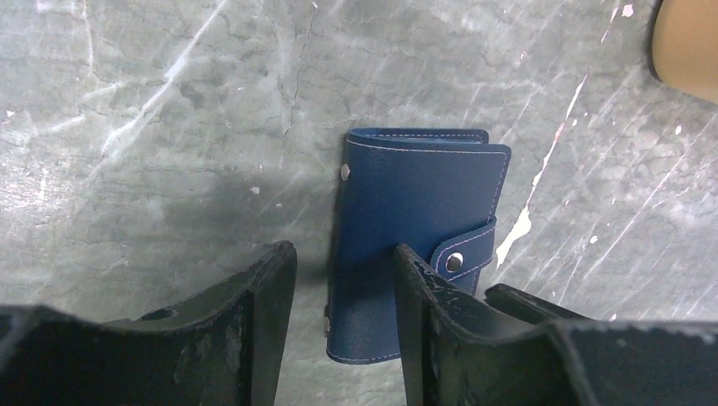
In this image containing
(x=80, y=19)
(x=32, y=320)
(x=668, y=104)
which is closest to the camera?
(x=32, y=320)

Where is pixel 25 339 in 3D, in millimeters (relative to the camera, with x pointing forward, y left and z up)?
(33, 30, -12)

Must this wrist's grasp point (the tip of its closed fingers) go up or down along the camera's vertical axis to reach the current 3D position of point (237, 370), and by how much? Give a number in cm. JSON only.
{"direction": "down", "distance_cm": 1.8}

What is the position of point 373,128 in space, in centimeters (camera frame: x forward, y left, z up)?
(14.9, -0.6, 3.1)

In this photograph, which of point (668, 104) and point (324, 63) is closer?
point (324, 63)

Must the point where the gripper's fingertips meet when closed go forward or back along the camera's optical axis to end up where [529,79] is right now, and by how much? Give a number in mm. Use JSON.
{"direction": "forward", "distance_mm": 27}

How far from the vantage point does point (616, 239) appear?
0.266 metres

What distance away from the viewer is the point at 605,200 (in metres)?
0.241

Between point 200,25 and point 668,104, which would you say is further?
point 668,104

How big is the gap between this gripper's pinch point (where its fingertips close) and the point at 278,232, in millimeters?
27

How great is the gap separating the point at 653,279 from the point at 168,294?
14.89 inches

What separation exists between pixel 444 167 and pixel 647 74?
16.4 centimetres

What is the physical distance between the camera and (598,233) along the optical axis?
0.827 feet

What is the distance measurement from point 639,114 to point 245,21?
0.778ft

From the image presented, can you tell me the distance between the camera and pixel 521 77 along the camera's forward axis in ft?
0.569

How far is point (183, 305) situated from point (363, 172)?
0.251 feet

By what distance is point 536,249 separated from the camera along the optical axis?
0.742 feet

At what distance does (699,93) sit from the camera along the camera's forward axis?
202 mm

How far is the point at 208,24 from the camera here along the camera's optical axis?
113 mm

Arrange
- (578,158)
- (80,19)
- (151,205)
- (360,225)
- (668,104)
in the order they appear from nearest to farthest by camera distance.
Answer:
(80,19), (151,205), (360,225), (578,158), (668,104)

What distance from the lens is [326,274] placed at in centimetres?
16.5

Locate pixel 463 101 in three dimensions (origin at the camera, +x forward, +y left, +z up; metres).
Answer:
(0.164, -0.047, 0.047)

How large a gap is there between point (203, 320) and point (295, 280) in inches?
3.13

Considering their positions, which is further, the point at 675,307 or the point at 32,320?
the point at 675,307

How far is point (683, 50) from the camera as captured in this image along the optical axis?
0.187m

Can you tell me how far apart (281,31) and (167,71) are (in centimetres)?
3.9

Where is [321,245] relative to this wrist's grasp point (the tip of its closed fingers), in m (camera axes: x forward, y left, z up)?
(0.009, 0.010, 0.000)
